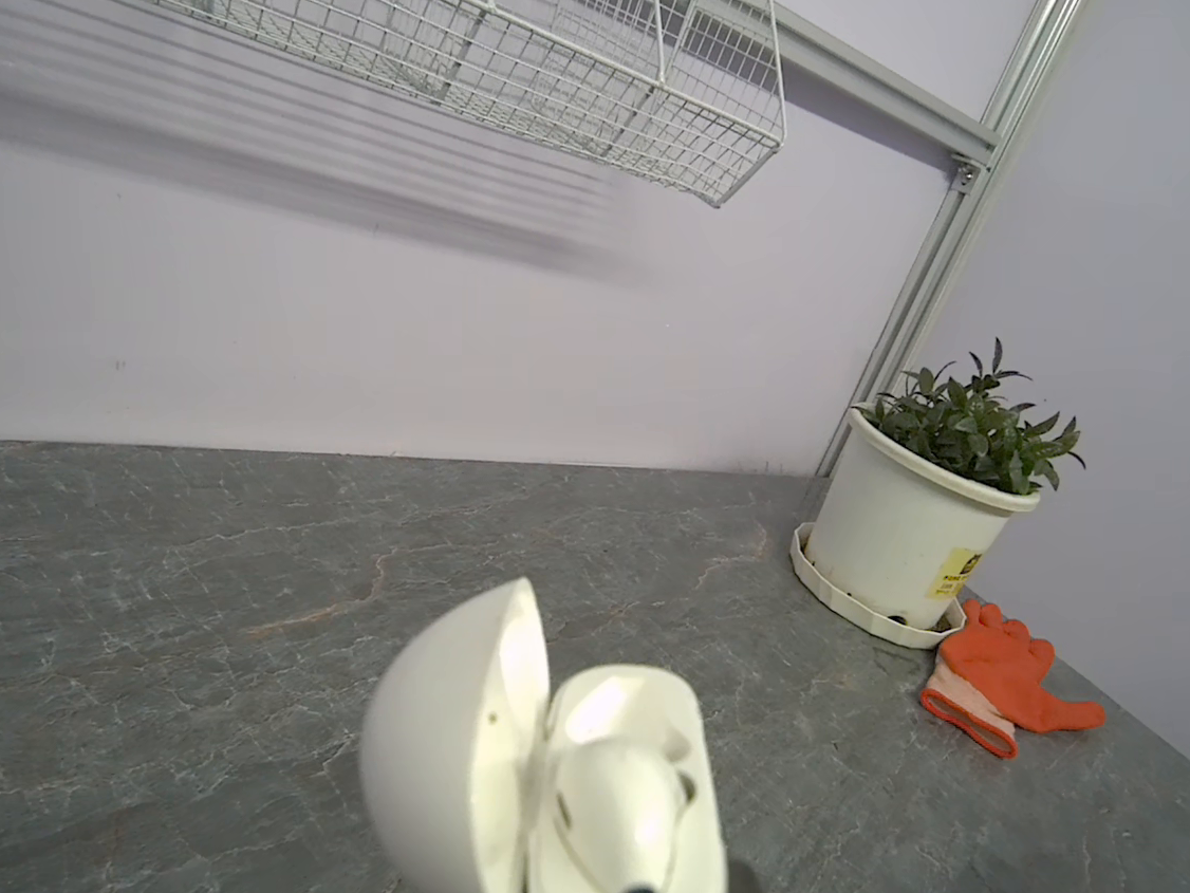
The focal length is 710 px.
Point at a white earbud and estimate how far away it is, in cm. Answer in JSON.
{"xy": [621, 791], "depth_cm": 7.2}
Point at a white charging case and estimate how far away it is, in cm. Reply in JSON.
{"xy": [466, 729], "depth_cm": 7.4}
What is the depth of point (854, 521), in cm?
61.3
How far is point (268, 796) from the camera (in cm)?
31.0
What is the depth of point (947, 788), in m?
0.47
